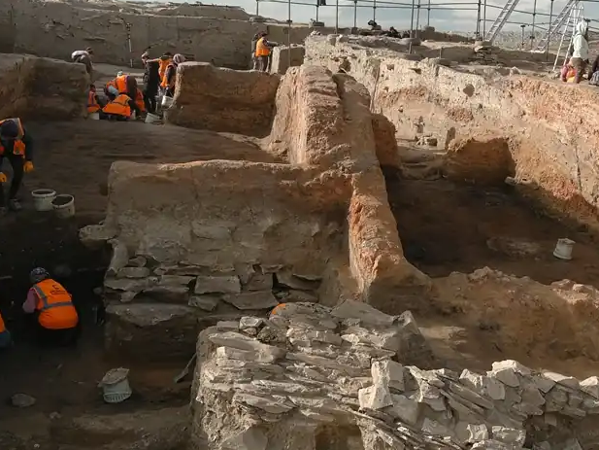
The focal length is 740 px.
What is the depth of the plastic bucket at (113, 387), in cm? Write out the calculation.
Opposite edges: (115, 368), (115, 403)
Real size ≈ 28.5 cm
Size in the image = 403 − 368 = 35 px
Distance = focal length × real size ÷ size in the image = 740 × 28.5 ÷ 35 = 602.6 cm
